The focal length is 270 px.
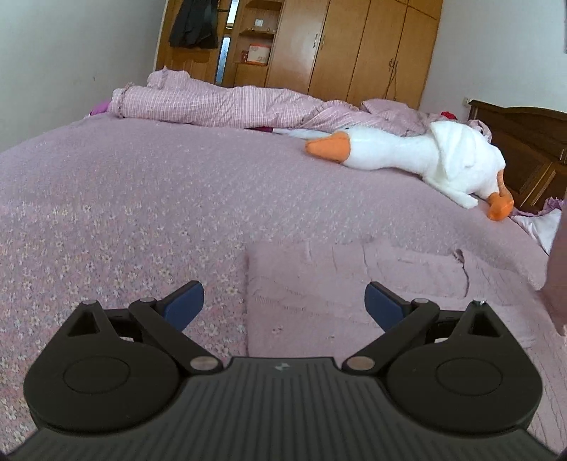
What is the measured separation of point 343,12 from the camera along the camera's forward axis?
205.5 centimetres

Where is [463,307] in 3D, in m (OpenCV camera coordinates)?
(0.240, 0.111, 0.282)

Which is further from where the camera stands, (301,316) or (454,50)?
(454,50)

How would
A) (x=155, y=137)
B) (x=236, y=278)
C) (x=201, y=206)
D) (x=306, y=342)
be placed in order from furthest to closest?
(x=155, y=137) → (x=201, y=206) → (x=236, y=278) → (x=306, y=342)

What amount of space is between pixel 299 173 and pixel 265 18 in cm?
310.7

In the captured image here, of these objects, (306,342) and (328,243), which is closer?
(306,342)

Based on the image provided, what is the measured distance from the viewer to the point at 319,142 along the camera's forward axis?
2.223 ft

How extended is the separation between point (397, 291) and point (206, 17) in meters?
3.313

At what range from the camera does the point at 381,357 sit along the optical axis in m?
0.062

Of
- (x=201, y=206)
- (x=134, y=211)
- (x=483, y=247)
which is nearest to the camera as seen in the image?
(x=134, y=211)

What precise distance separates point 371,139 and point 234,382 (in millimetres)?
743

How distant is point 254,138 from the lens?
75.2cm

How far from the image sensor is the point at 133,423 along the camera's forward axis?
0.117ft

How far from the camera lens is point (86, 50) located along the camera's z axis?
152.1cm

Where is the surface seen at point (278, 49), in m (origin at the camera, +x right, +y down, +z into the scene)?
(-0.052, -1.771, 2.298)

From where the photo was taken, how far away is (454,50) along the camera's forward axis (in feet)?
6.009

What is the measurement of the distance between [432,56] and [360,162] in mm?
2775

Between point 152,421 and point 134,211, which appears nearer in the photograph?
point 152,421

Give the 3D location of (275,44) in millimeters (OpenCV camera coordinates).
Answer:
(-78, -1826, 2272)

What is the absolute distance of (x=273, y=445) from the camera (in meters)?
0.036

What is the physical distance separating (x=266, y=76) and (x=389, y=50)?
4.520ft

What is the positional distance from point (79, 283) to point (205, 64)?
3.305m

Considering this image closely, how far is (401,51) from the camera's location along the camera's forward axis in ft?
7.410
